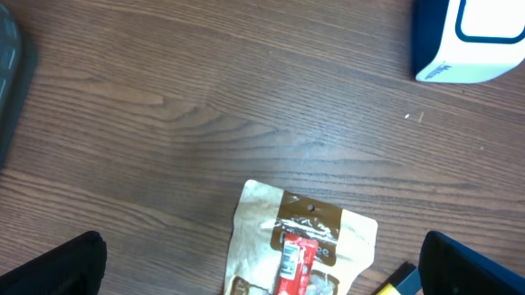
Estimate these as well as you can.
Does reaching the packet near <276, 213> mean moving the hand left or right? Right.
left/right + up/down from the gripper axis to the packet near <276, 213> Right by 19 mm, down by 132 mm.
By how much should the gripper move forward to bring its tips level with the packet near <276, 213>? 181 mm.
